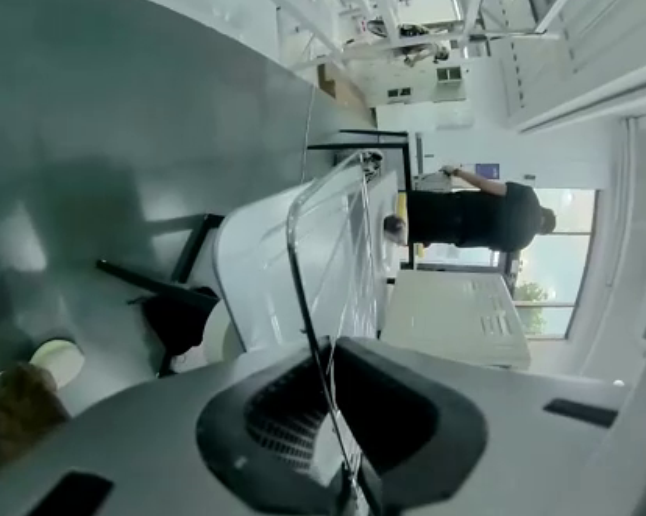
Input: Can you tell how far the surface at (269, 45) is from the camera, in inches?
Output: 48.3 in
Input: Can you tell how far the surface at (420, 105) is from the camera, in inches?
Output: 131.0 in
Input: Can you tell how far the surface at (180, 281) is from the camera, in inches?
Output: 32.4 in
Input: Can you tell how far the surface at (122, 131) is from the camera, in inches?
Output: 21.7 in
Input: Can you tell how far the surface at (411, 287) is from the camera, in inches?
Output: 20.0 in
Input: Can you tell how far the surface at (181, 63) is from the camera, in inches?
Output: 25.9 in
Input: Could you estimate how far the surface at (425, 16) is from the camera, in inches?
Output: 105.5 in
